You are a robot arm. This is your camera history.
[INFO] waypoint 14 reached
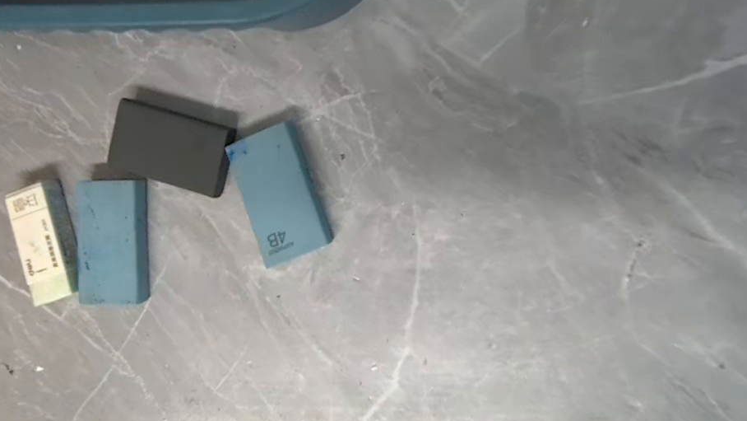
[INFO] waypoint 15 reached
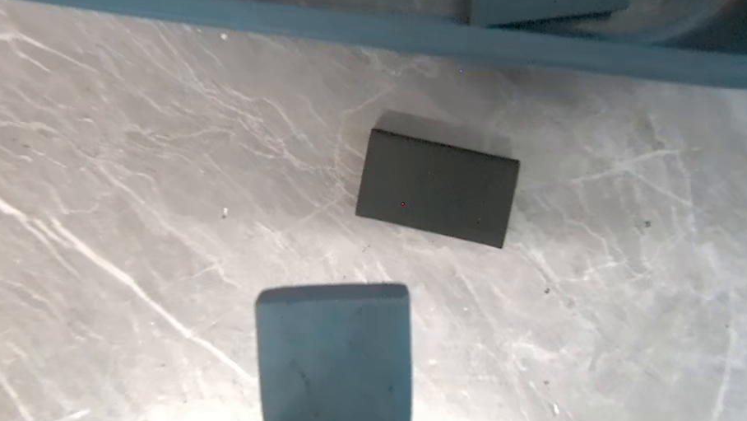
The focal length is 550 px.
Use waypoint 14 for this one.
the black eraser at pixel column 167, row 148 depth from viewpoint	21cm
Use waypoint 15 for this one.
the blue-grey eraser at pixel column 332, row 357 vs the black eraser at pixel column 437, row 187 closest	the blue-grey eraser
